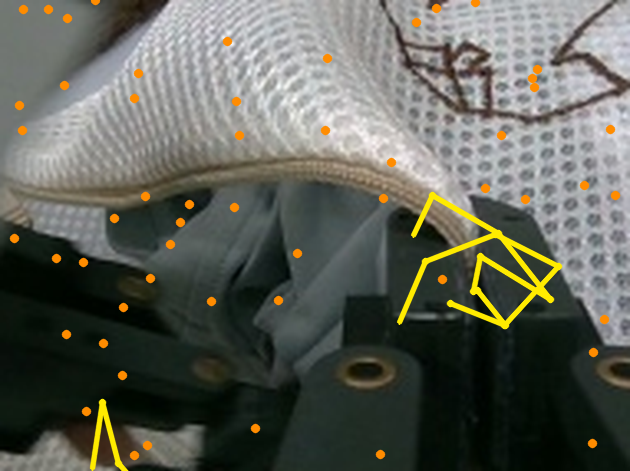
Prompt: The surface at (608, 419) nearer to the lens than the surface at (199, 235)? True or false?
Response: true

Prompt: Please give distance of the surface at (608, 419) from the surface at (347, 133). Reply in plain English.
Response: roughly 2.2 in

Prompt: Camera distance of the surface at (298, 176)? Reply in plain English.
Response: 4.4 in from the camera.

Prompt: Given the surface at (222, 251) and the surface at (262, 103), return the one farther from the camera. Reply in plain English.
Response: The surface at (222, 251), I'd say.

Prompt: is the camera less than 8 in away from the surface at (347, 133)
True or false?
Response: true

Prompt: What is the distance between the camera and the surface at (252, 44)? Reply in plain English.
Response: It's 4.8 in away.

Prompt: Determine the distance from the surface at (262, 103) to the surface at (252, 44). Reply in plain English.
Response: It's about 0.6 in.

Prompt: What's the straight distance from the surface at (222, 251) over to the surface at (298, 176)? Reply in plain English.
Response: They're about 1.6 in apart.

